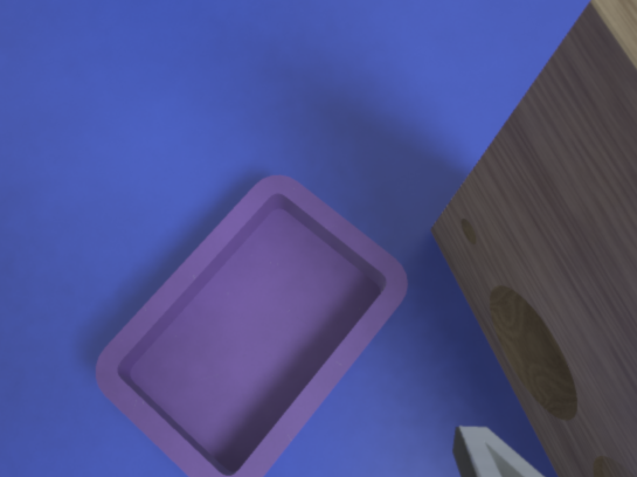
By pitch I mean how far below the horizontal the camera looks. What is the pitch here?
74 deg.
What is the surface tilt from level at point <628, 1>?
0 deg.
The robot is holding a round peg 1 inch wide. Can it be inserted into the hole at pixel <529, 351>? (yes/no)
Yes.
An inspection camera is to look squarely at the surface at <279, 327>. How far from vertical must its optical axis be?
0 deg.
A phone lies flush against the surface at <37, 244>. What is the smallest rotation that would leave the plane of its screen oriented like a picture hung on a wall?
90 deg.
